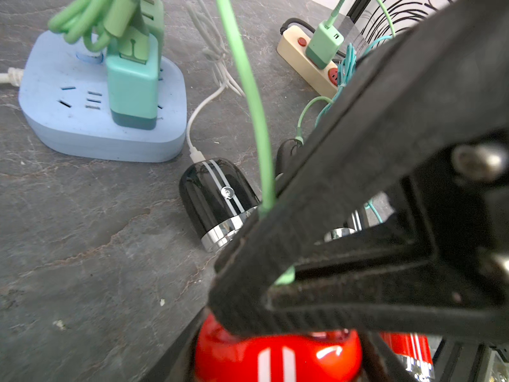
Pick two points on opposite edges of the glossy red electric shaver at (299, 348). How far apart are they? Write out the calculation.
Actual size ≈ 5.0 cm
Endpoints: (195, 348), (361, 348)
Size in pixels = 361 - 195 = 166 px
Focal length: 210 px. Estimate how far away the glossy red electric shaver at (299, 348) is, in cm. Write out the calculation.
Depth = focal length · actual size / size in pixels = 210 · 5.0 / 166 = 6.3 cm
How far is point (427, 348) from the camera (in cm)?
19.6
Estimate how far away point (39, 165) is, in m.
0.144
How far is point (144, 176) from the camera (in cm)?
17.4
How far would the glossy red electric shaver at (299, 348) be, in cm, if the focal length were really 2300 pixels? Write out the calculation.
Depth = focal length · actual size / size in pixels = 2300 · 5.0 / 166 = 69.3 cm
